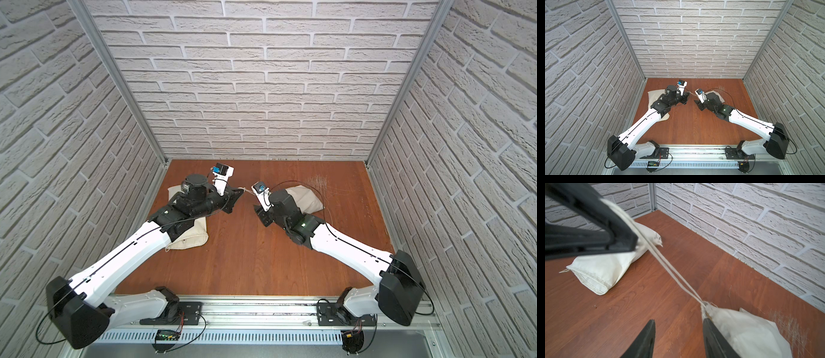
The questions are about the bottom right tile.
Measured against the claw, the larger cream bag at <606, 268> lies left.
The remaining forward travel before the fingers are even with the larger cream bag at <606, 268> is 23.4cm.
